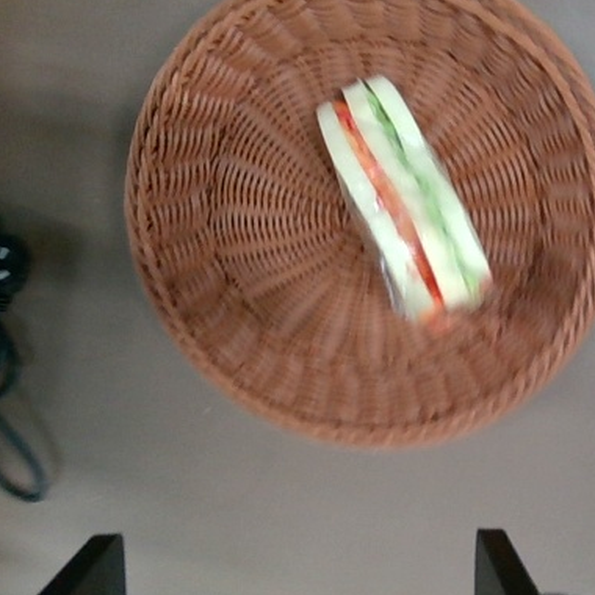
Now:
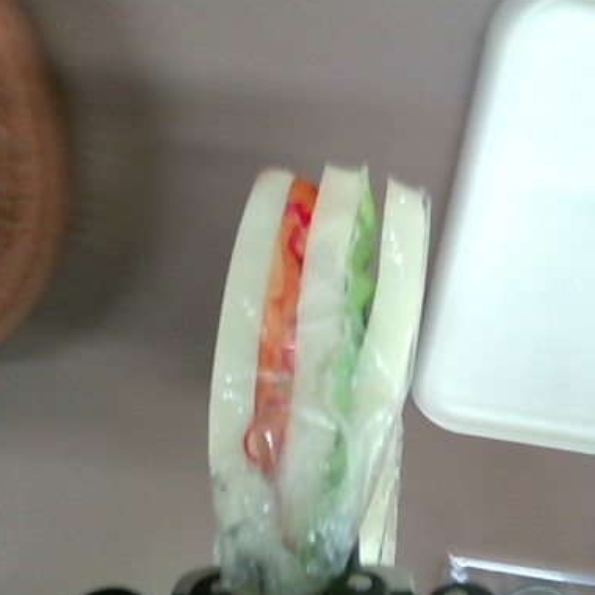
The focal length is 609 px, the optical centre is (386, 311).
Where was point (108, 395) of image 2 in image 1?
[504, 463]
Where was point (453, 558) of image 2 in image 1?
out of view
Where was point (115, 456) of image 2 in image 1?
[490, 516]
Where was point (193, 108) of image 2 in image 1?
out of view
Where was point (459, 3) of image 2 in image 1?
out of view
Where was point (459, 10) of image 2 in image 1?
out of view
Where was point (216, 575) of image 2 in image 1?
on the gripper
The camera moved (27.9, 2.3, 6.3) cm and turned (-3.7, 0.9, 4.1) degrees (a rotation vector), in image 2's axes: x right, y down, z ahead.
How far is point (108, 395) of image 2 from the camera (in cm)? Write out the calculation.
Same point in image 1: (504, 463)
Lens distortion: small
With the camera's turn undone = (504, 463) rotated by (3.7, -0.9, -4.1) degrees = (502, 413)
Shift in x = 502 - 108 = 394 px
Pixels from centre = 502 - 386 = 116 px
Depth = (focal length · move right - pixels from centre · move ahead) / shift = (609 · 27.9 - 116 · 6.3) / 394 = (16991.1 - 730.8) / 394 = 16260.3 / 394 = 41.3 cm
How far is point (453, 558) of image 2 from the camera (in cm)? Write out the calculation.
Same point in image 1: out of view, so can't triangulate
Depth by eye ≈ 46.2 cm
